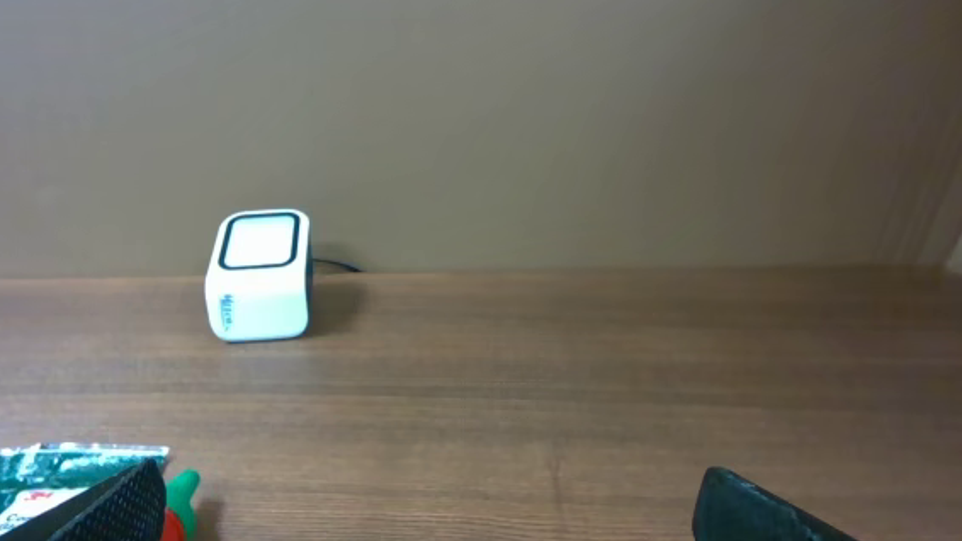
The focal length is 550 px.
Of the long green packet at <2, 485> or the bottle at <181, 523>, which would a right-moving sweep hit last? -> the bottle
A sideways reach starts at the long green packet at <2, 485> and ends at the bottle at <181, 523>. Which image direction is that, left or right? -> right
